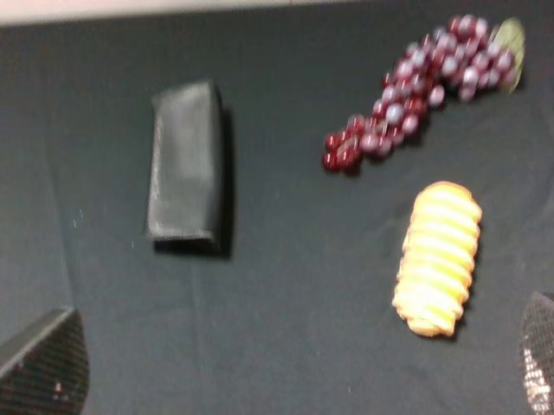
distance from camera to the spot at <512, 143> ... 0.587 m
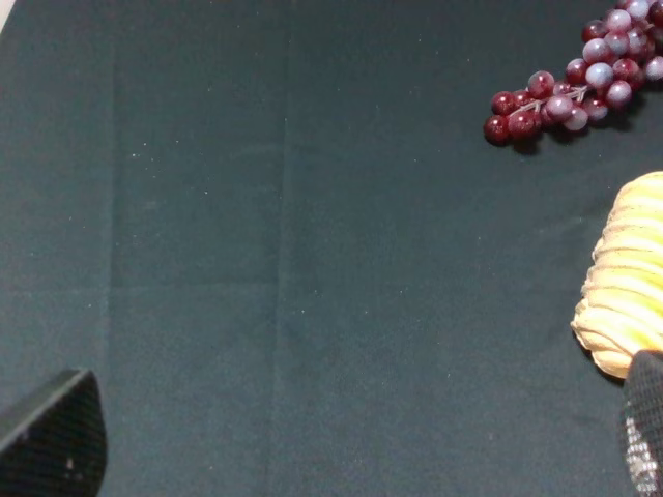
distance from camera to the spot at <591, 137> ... 0.472 m
